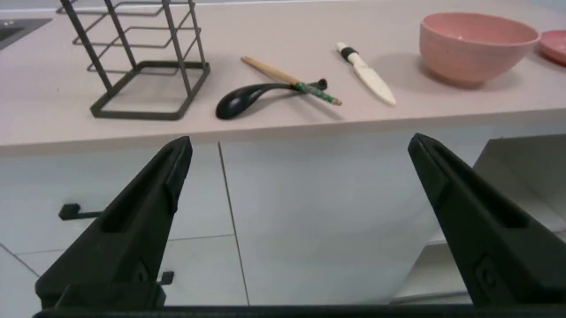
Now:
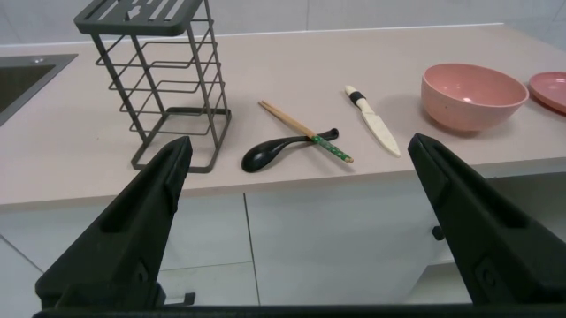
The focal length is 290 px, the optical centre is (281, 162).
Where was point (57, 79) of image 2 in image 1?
[23, 39]
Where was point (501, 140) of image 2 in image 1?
[508, 91]
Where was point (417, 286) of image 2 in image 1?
[414, 270]
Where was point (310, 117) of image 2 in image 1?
[297, 70]
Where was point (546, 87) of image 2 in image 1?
[554, 45]
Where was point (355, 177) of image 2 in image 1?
[345, 126]
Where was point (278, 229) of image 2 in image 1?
[260, 192]
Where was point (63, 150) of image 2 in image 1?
[17, 101]
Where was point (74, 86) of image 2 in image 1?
[42, 45]
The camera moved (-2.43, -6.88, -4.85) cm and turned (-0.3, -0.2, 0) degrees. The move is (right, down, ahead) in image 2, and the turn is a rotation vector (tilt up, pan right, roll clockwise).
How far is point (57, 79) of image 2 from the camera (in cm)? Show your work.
In image 1: (23, 39)
Lens distortion: small
Without the rotation = (23, 39) rotated by (0.3, 0.2, 0) degrees = (24, 38)
Disparity in y = 38 − 79 = -41 px
Pixels from centre = 38 − 162 = -124 px
Depth = (focal length × move down − pixels from centre × move ahead) / disparity = (290 × (-6.88) − (-124) × (-4.85)) / (-41) = (-1995.2 − 601.4) / (-41) = -2596.6 / (-41) = 63.3 cm
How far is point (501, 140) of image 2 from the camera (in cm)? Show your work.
In image 1: (508, 91)
Lens distortion: small
Without the rotation = (508, 91) rotated by (0.3, 0.2, 0) degrees = (510, 89)
Disparity in y = 89 − 140 = -51 px
Pixels from centre = 89 − 162 = -73 px
Depth = (focal length × move down − pixels from centre × move ahead) / disparity = (290 × (-6.88) − (-73) × (-4.85)) / (-51) = (-1995.2 − 354.05) / (-51) = -2349.25 / (-51) = 46.1 cm
